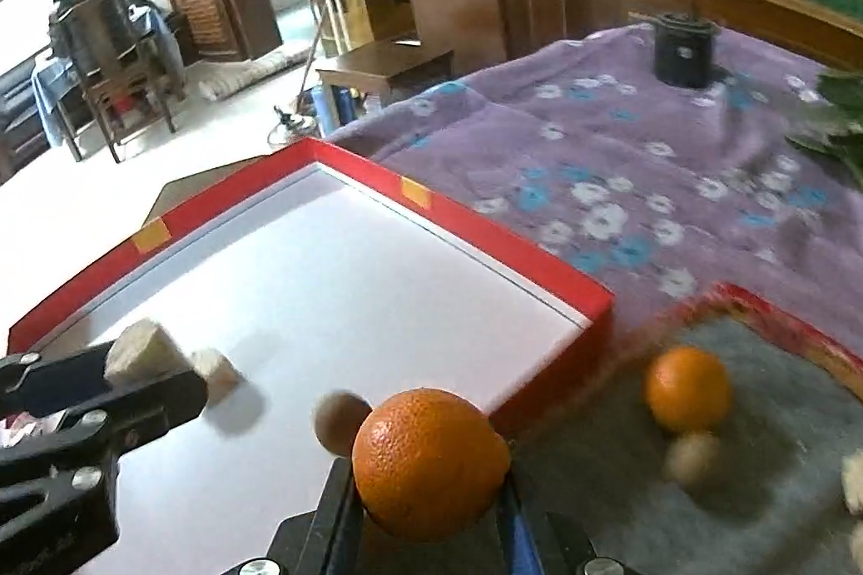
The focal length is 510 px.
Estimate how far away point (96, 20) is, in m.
1.849
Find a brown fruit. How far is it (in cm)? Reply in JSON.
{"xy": [695, 459], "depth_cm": 15.5}
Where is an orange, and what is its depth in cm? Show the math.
Pixel: (429, 462)
Edges: (366, 507), (487, 418)
Size in the image = sqrt((487 - 366)**2 + (507 - 418)**2) = 150 px
Actual size ~ 3.2 cm
Depth = focal length * actual size / size in the image = 510 * 3.2 / 150 = 10.9 cm
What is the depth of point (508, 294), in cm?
24.2
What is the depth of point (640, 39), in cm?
44.9
